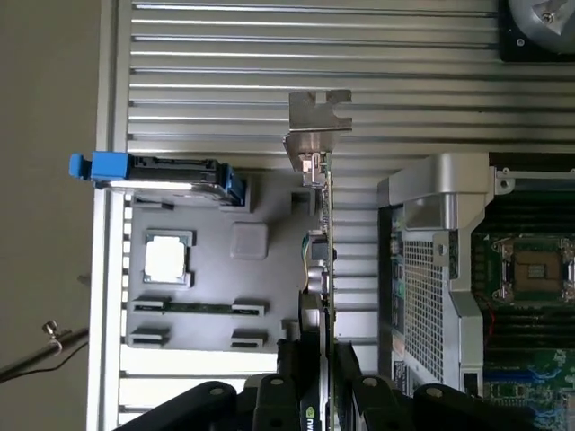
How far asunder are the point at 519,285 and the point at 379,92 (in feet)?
0.912

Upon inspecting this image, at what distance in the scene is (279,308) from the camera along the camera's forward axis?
411 mm

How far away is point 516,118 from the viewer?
431 millimetres

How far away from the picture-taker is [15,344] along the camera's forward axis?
1254 millimetres

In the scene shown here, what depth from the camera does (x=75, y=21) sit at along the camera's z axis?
1.299 meters

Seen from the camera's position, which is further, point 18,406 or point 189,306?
point 18,406

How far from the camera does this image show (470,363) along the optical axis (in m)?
0.247

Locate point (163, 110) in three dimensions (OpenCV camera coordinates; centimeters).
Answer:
(-14.9, -13.1, 42.4)

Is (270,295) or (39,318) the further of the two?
(39,318)

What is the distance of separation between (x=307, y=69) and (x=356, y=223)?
19.6cm

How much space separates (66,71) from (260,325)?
4.456 feet

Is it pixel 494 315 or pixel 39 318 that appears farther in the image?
pixel 39 318

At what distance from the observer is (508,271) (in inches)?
15.72

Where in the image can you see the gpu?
(327, 260)

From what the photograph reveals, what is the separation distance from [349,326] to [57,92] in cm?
139.6

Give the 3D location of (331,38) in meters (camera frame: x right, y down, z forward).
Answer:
(0.055, -0.223, 0.431)

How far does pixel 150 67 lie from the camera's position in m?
0.427

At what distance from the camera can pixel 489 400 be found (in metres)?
0.396
